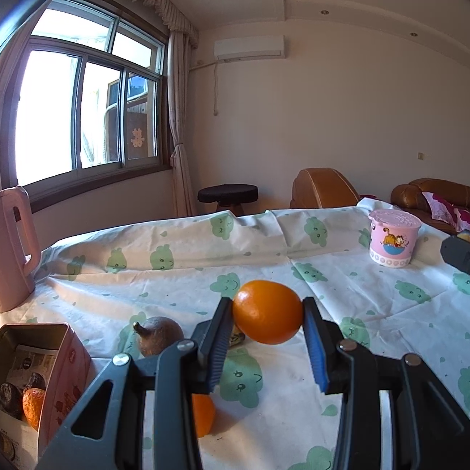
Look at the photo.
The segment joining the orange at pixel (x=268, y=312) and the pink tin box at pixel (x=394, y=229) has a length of 12 inches.
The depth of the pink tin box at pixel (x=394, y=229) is 13 inches.
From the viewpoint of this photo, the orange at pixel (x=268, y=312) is 4 inches away.
